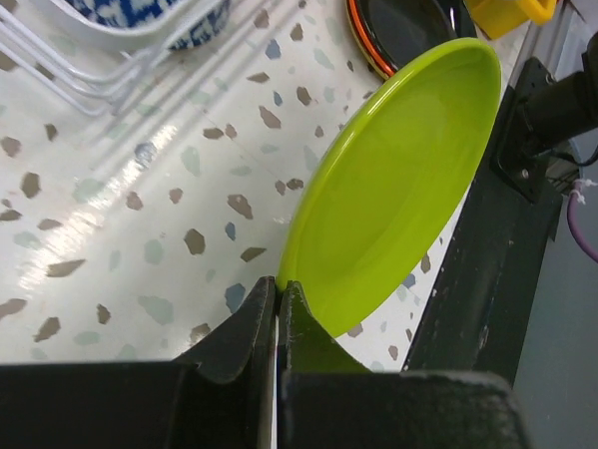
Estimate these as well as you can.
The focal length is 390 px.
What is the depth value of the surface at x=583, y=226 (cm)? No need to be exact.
45cm, roughly.
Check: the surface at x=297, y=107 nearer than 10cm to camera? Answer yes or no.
no
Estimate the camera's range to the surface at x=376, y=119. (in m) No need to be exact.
I'd say 0.15m.
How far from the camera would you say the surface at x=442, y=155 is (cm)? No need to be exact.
I'd say 20cm.
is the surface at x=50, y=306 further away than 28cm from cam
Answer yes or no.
no
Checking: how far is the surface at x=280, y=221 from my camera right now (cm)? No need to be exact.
Roughly 27cm.
